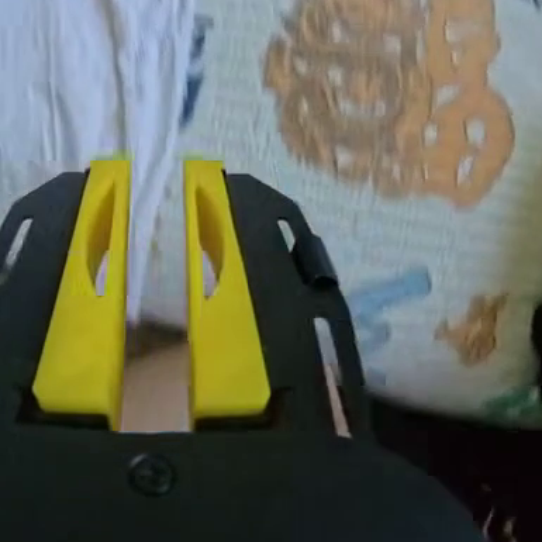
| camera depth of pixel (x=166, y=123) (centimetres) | 21.4 |
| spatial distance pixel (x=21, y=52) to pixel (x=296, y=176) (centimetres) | 19.9 |
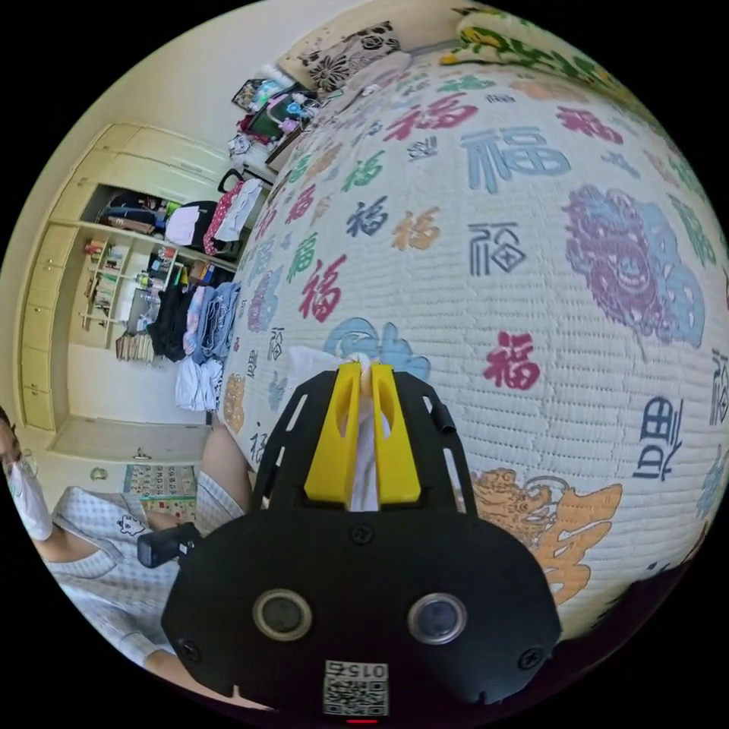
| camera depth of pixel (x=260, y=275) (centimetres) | 50.7 |
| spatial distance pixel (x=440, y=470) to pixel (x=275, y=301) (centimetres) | 44.3 |
